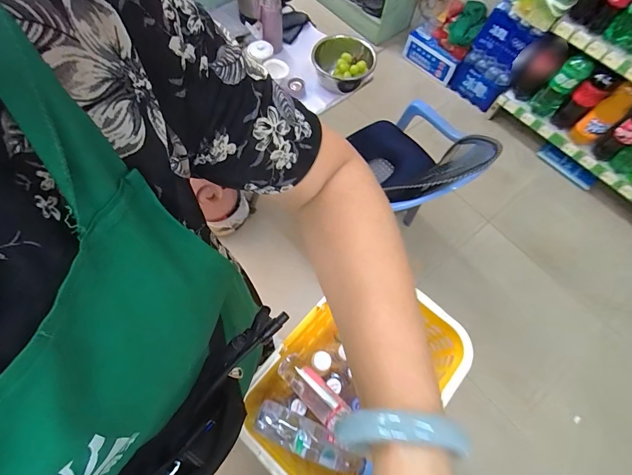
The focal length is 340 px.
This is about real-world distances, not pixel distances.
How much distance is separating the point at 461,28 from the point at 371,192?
186.5cm

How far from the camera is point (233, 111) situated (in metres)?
0.207

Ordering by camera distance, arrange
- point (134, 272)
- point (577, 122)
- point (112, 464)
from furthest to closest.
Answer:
1. point (577, 122)
2. point (112, 464)
3. point (134, 272)

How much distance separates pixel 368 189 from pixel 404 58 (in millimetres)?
2045

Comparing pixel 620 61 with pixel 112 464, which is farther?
pixel 620 61

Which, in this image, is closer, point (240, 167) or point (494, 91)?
point (240, 167)

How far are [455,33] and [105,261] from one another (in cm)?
201.9

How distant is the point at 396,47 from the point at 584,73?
0.943m

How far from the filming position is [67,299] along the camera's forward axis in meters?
0.151

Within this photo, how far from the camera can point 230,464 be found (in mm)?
1104

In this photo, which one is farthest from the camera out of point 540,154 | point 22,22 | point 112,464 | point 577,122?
point 540,154

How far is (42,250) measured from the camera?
0.156 meters

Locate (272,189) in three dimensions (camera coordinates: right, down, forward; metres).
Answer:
(-0.034, -0.036, 0.256)

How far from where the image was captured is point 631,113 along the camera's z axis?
4.662ft

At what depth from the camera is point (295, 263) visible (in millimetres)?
1440

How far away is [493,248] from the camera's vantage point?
65.22 inches

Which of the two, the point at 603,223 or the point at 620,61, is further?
the point at 603,223

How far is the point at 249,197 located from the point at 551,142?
1.449 m

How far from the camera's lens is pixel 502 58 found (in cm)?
164.0

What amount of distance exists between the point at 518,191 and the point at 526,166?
148 mm

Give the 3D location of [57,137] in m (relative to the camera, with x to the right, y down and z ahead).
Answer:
(-0.116, -0.045, 0.145)

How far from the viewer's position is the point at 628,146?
149.2cm

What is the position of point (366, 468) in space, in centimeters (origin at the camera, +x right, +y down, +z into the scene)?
(9.2, 42.7, 61.0)
